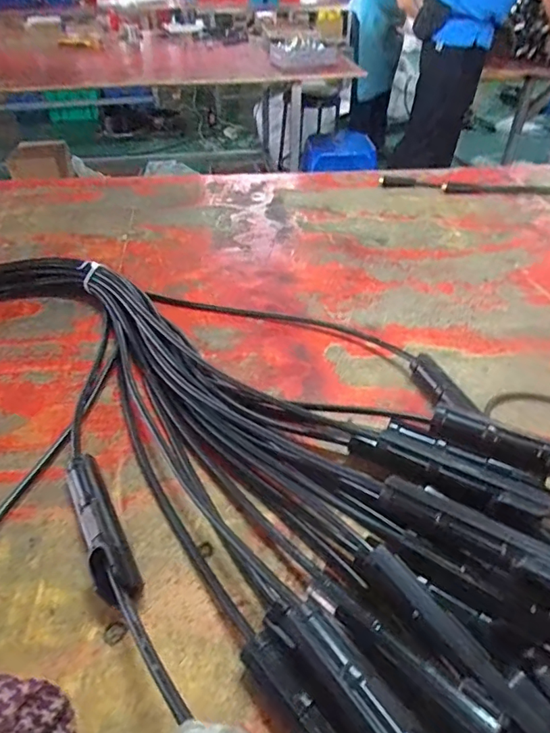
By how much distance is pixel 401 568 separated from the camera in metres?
0.379

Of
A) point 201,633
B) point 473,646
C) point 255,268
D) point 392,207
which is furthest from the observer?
point 392,207

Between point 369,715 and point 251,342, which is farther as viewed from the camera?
point 251,342

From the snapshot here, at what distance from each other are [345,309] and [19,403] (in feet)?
1.503

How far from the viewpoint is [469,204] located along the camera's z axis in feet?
3.285

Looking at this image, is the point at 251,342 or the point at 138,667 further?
the point at 251,342

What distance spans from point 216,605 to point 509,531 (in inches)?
9.52

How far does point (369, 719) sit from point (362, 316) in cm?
51.9

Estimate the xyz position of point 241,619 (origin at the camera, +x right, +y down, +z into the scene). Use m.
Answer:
(-0.028, 0.208, 0.406)

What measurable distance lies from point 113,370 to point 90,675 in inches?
13.52

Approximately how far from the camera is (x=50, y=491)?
0.496 metres

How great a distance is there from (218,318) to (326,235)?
316 mm

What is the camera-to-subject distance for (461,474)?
0.451 metres

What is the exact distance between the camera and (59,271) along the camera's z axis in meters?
0.747

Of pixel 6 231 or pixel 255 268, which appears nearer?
pixel 255 268

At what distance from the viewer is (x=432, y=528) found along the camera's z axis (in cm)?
39.1

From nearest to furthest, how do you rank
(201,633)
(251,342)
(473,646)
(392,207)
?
(473,646) < (201,633) < (251,342) < (392,207)

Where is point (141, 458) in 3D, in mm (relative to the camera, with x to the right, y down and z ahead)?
(-142, 98, 526)

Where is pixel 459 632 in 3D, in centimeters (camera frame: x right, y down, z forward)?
(13.0, 18.9, 34.9)

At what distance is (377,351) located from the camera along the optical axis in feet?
2.173

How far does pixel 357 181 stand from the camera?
111.8 cm

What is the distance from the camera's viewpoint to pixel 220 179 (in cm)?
109.1

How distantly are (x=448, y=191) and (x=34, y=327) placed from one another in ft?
2.805
